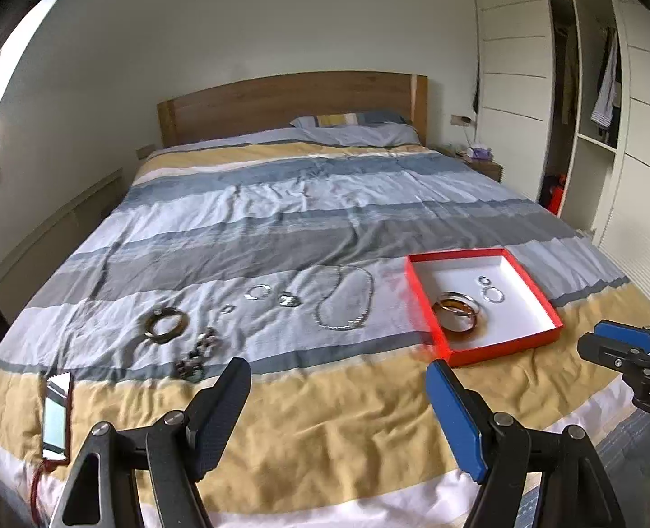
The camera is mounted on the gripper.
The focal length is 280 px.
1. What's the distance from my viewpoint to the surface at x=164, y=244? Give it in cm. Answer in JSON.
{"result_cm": 62.1}
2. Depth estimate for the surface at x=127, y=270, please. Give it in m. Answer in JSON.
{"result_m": 0.534}
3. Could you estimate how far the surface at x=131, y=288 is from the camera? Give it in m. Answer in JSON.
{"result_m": 0.475}
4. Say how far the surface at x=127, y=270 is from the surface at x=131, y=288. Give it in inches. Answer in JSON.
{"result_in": 3.7}
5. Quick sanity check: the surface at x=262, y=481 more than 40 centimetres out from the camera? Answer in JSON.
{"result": false}
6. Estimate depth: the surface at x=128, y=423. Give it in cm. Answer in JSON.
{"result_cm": 24.5}
